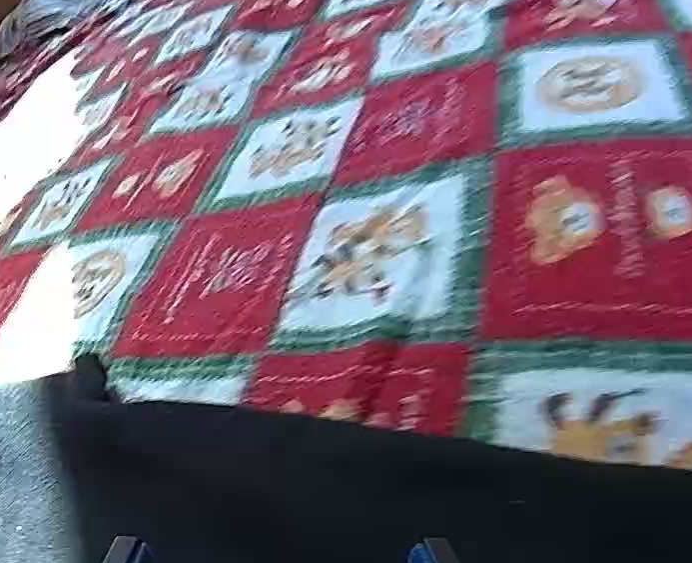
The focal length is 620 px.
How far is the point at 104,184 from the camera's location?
405mm

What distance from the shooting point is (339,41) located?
42.9 centimetres

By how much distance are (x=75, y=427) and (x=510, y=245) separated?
17.6cm

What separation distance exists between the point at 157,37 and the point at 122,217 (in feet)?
1.224

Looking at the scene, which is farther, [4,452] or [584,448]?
[4,452]

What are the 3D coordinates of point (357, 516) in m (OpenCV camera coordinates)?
(0.004, 0.061, 0.154)

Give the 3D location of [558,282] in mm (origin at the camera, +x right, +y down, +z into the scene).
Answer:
(70, -1, 195)

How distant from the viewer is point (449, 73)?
1.073ft

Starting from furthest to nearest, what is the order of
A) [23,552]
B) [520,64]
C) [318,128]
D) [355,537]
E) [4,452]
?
[318,128], [520,64], [4,452], [23,552], [355,537]

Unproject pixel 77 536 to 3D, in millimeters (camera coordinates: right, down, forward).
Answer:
(-97, 91, 195)

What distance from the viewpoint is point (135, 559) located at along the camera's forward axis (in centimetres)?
9.7

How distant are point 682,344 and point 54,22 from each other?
1268 mm

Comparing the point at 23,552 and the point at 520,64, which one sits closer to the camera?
the point at 23,552

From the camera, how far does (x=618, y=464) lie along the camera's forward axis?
0.440 ft

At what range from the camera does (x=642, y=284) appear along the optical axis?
0.181 m

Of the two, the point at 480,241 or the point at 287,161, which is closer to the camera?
the point at 480,241

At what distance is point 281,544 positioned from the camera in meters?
0.159

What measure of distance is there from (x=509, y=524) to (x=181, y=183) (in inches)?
11.33

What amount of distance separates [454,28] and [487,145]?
0.148 metres

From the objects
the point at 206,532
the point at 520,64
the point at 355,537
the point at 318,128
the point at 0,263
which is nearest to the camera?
the point at 355,537

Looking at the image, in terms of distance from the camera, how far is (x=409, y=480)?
0.506 feet

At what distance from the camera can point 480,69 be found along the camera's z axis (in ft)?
1.038

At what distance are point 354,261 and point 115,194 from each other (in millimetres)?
210
